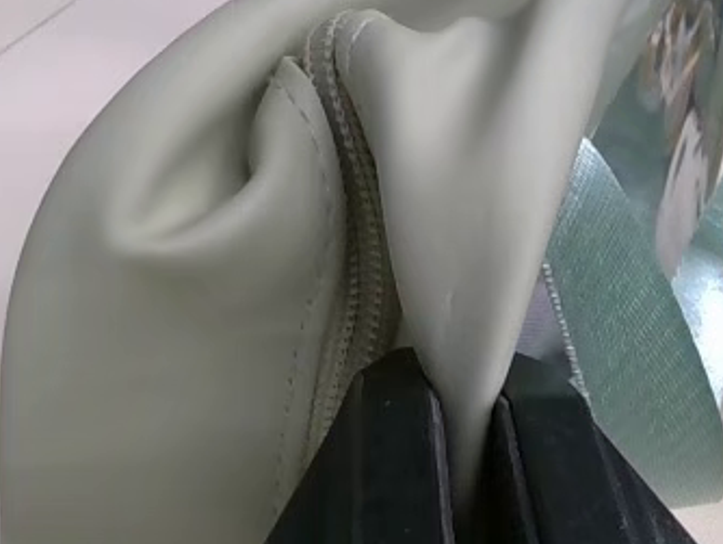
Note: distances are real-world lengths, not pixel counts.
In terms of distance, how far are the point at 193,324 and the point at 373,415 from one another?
0.033 meters

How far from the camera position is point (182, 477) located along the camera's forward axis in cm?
10.5

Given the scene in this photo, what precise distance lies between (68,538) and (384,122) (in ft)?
0.222

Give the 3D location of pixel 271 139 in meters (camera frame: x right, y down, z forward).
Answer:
(-0.010, -0.015, 0.099)

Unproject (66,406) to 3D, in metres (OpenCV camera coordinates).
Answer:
(-0.036, 0.017, 0.104)

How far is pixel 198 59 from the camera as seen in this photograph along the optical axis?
0.351ft

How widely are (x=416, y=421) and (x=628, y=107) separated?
0.104m

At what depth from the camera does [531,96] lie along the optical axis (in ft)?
0.312

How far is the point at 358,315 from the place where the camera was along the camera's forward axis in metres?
0.098

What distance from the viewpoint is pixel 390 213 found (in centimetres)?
8.9

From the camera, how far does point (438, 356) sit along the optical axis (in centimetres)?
8.1

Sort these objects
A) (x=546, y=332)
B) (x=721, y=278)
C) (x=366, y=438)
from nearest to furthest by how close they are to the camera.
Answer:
(x=366, y=438)
(x=546, y=332)
(x=721, y=278)

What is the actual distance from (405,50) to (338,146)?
0.044 feet

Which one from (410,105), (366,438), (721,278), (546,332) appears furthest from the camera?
(721,278)

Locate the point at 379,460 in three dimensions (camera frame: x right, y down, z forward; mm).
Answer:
(1, 15, 68)

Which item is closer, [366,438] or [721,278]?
[366,438]

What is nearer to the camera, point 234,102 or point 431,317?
point 431,317

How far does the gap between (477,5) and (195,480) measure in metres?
0.081

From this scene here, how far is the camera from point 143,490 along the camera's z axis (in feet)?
0.350

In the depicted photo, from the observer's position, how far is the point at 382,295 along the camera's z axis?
95 mm

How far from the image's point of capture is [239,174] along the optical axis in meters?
0.105

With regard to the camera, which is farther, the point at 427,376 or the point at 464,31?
the point at 464,31

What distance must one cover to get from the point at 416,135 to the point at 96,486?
59mm
